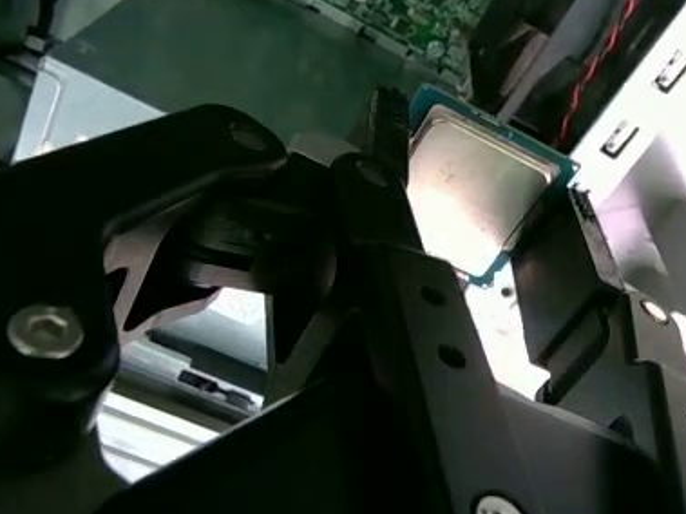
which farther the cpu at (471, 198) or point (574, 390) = the cpu at (471, 198)
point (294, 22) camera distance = 311 millimetres
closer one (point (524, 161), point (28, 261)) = point (28, 261)
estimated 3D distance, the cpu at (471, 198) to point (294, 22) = 190 millimetres
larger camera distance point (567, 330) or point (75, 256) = point (567, 330)
